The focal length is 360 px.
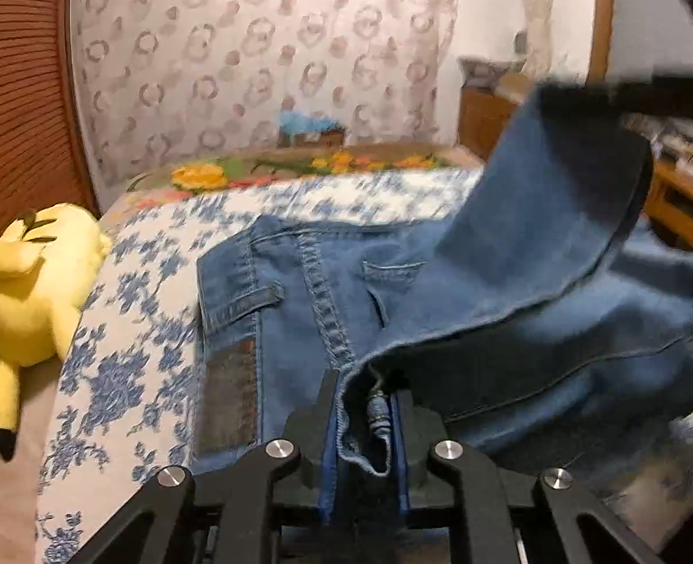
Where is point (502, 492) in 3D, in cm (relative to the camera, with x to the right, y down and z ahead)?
(3.1, 4.2, 5.8)

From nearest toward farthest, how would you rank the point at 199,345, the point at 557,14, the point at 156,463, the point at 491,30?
the point at 156,463, the point at 199,345, the point at 557,14, the point at 491,30

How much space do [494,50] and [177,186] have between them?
206.8 cm

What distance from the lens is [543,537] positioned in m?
0.049

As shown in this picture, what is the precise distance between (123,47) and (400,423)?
7.154 ft

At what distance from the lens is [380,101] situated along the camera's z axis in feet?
6.313

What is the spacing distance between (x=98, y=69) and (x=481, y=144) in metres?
2.279

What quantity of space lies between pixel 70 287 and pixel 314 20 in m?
1.844

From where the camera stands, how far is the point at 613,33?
1139 mm

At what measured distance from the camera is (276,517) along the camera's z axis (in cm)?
6.0

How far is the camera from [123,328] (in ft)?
0.768

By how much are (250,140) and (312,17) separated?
0.796m

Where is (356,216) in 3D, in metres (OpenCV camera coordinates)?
(0.010, -0.066, 0.359)

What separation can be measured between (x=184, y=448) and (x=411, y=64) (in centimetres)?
218.6

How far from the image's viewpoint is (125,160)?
1.730 m

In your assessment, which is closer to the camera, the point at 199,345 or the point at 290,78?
the point at 199,345

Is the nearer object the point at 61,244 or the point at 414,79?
the point at 61,244

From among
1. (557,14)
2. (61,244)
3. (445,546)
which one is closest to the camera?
(445,546)

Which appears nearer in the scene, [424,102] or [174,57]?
[174,57]

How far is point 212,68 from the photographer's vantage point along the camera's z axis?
1587mm

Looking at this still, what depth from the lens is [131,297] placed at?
261 millimetres

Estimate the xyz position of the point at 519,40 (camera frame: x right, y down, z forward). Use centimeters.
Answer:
(108.4, -158.5, 173.3)

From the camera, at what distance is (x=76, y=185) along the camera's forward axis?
878 mm
